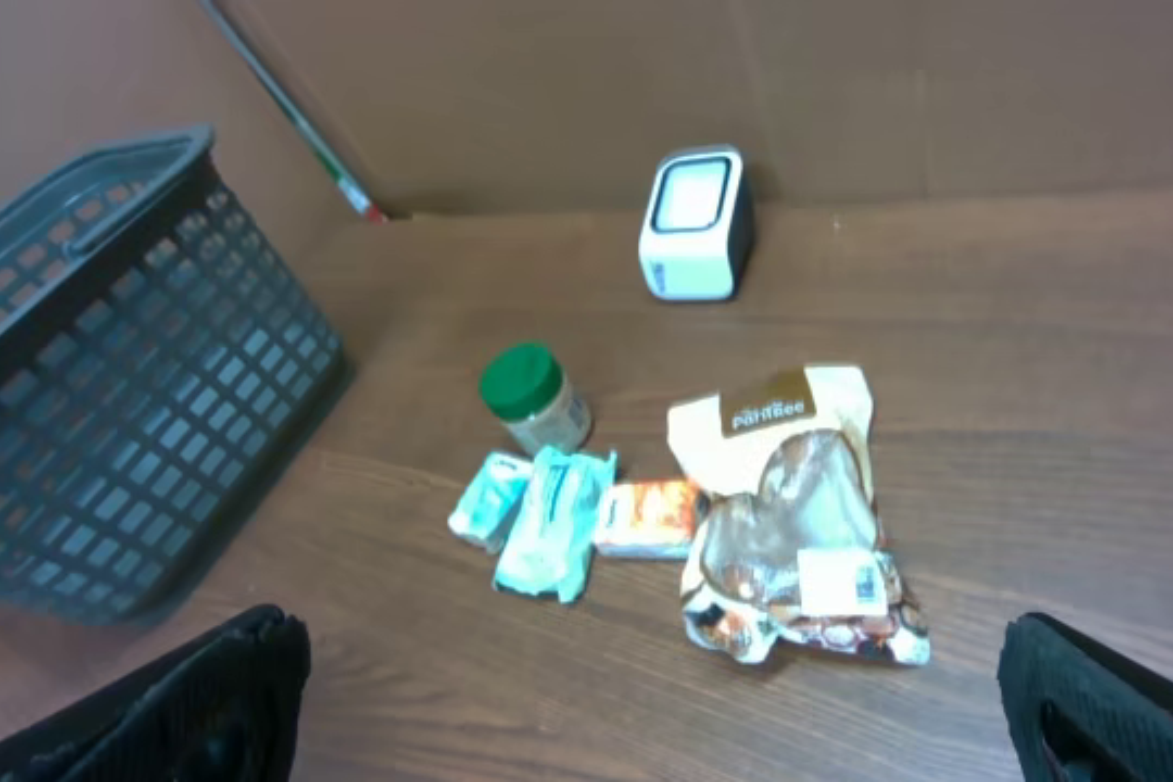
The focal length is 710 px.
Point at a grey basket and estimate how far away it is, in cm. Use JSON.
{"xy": [159, 346], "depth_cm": 59.6}
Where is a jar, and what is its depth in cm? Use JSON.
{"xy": [531, 398], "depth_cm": 55.0}
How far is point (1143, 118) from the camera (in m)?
0.531
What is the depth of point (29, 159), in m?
0.803
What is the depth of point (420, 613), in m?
0.552
